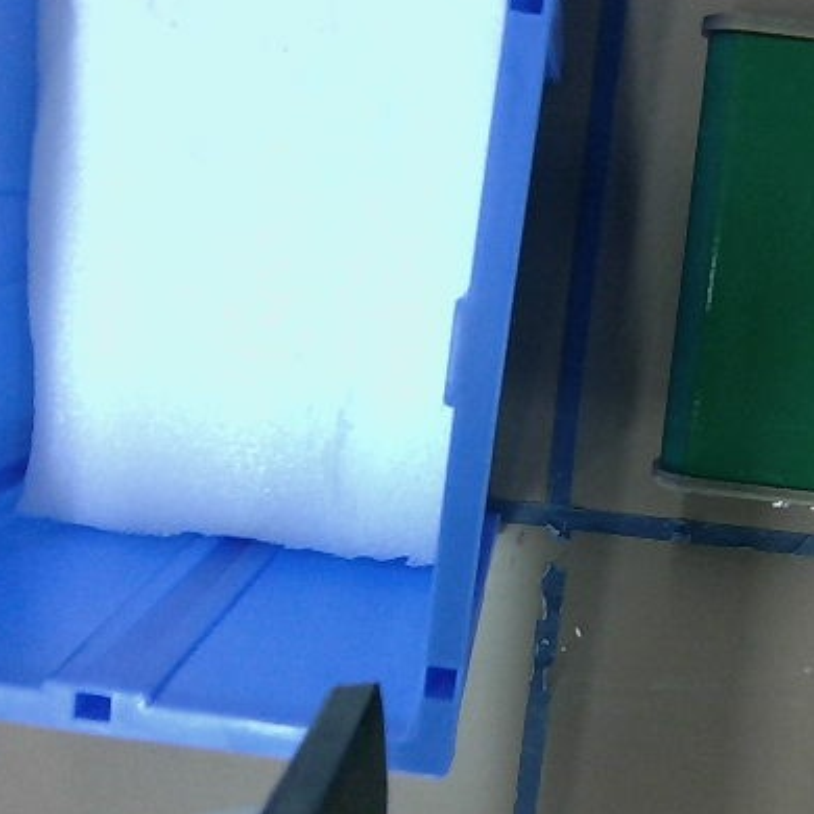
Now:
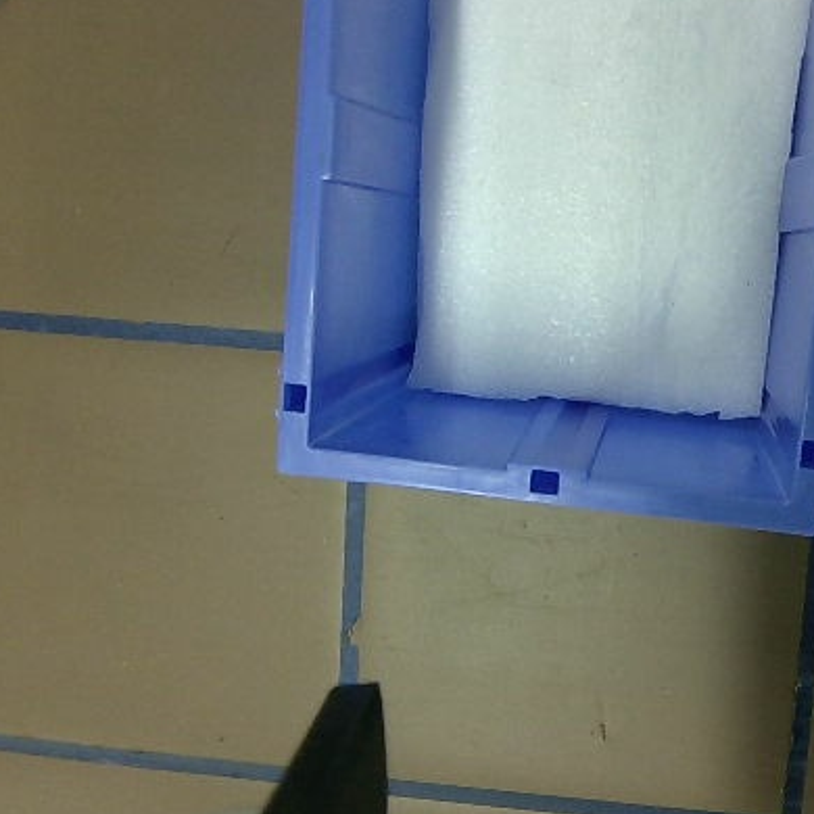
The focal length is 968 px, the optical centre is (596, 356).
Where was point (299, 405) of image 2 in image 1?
out of view
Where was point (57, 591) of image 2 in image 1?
out of view
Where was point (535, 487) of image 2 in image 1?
[78, 711]
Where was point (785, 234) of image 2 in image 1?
hidden
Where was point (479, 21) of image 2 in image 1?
[101, 70]
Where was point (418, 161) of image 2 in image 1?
[26, 241]
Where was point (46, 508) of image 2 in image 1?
out of view
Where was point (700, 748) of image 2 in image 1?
out of view
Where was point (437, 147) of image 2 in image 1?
[49, 224]
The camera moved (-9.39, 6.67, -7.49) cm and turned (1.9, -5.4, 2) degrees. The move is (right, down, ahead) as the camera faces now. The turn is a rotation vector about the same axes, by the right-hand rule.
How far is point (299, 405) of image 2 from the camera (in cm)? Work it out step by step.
Match in image 1: out of view, so can't triangulate
Estimated depth ≈ 35.7 cm
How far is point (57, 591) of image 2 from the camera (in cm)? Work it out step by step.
Match in image 1: out of view, so can't triangulate
Estimated depth ≈ 52.3 cm
